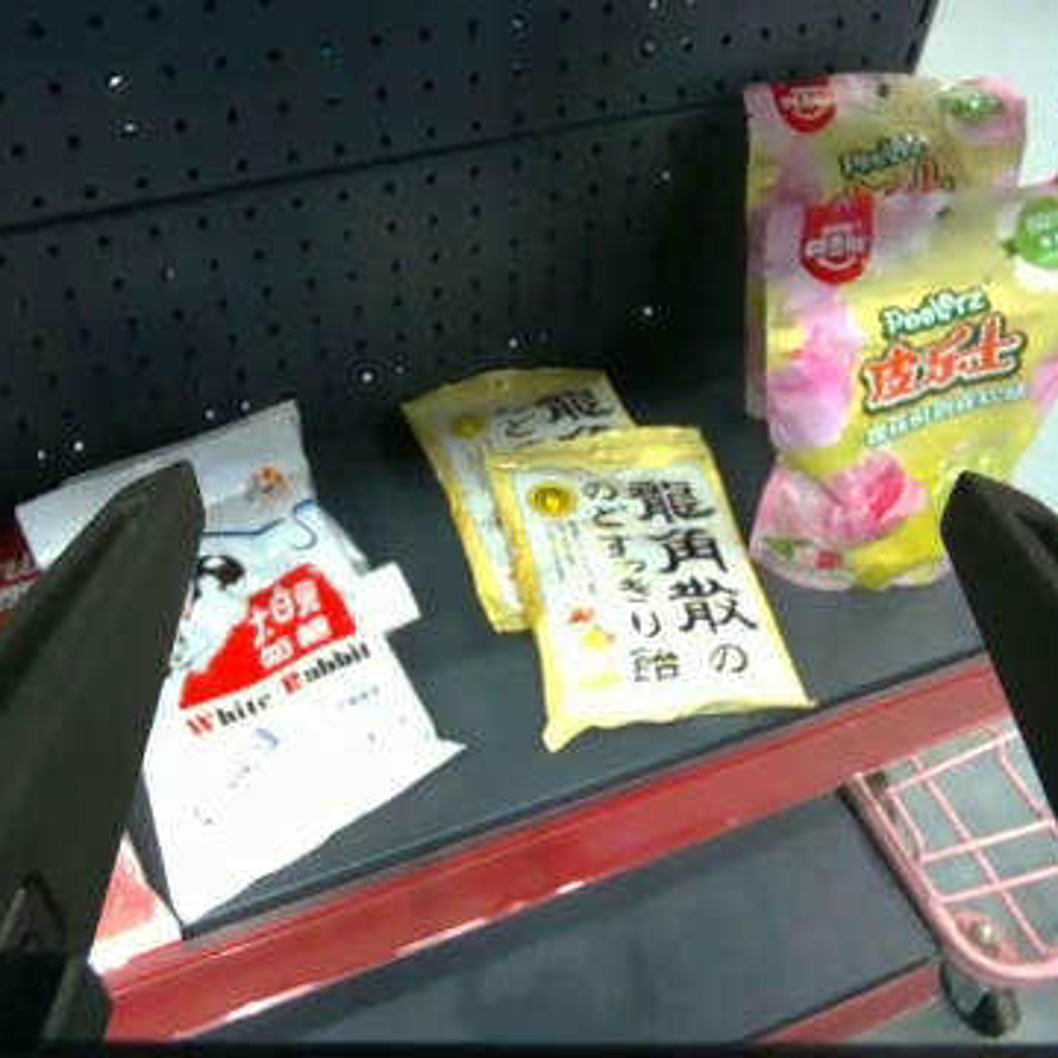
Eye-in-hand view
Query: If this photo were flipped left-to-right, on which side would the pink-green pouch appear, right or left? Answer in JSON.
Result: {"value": "left"}
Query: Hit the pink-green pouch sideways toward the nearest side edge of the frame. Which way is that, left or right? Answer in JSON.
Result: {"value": "right"}
